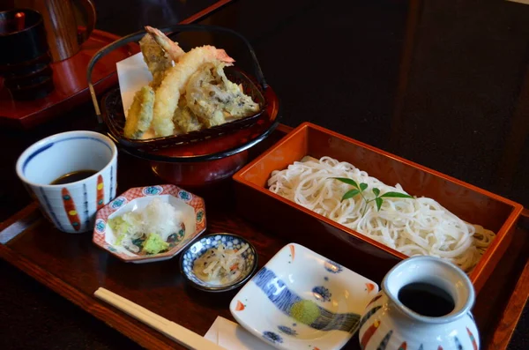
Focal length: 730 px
Input: What's the range from the camera to the cold soba noodles (mm)?
Output: 609 millimetres
Input: What is the distance between the camera and the point at 490,101 (mm)?
Output: 828 millimetres
Input: What depth would a depth sensor at the camera report for the small blue and white bowl seen at 213,243 (mm)?
Output: 602 millimetres
Input: Depth estimate for the blue and white teacup, please. Report lengths in mm.
Output: 636 millimetres
